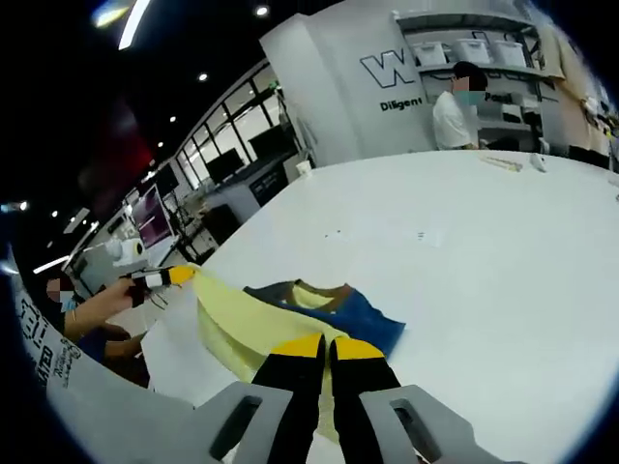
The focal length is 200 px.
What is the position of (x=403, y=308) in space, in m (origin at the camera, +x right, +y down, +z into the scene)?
(0.108, 0.087, 0.237)

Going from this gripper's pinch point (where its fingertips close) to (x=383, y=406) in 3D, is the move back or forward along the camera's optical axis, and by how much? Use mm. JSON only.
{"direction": "back", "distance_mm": 81}

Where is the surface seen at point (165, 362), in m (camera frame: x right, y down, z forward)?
(-0.327, 0.261, 0.286)

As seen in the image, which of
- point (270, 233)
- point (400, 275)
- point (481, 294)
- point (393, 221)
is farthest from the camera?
point (270, 233)

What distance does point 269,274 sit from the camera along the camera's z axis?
0.380m

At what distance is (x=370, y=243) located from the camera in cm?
34.4

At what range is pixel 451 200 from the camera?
0.344 m

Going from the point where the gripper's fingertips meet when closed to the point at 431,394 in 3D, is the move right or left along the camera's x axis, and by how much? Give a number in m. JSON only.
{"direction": "right", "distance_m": 0.107}

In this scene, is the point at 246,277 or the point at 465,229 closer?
the point at 465,229

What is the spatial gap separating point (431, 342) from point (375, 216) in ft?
0.869

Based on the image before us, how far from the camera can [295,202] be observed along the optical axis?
565 mm

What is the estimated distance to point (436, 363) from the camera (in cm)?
16.9

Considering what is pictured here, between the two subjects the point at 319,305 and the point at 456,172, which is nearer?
the point at 319,305

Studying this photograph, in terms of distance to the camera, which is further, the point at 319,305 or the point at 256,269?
the point at 256,269

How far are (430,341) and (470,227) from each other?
20.9 cm

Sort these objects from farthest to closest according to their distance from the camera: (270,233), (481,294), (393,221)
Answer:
(270,233), (393,221), (481,294)

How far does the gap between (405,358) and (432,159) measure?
1.725 ft

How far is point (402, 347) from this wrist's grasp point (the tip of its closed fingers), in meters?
0.132

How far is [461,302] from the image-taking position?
206 mm

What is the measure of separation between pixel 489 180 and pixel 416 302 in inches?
14.36

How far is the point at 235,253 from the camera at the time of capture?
48.4 centimetres

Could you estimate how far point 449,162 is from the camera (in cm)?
44.7

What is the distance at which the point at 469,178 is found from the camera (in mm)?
371

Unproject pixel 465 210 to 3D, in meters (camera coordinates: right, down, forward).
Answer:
(0.275, -0.058, 0.311)

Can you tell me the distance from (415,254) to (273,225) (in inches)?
13.79

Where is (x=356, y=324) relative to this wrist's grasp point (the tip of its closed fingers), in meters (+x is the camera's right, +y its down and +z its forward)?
(0.035, 0.048, 0.108)

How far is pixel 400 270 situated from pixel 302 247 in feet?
0.644
